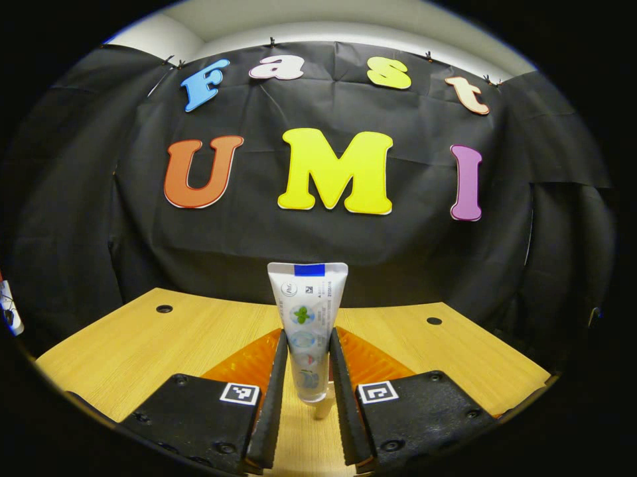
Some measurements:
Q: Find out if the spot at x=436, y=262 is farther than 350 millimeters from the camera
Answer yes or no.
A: yes
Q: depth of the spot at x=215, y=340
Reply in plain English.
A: Looking through the camera, the spot at x=215, y=340 is about 365 millimeters away.
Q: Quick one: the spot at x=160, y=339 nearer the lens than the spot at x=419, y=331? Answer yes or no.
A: yes
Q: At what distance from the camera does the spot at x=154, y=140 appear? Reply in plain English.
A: In this image, the depth of the spot at x=154, y=140 is roughly 502 millimeters.
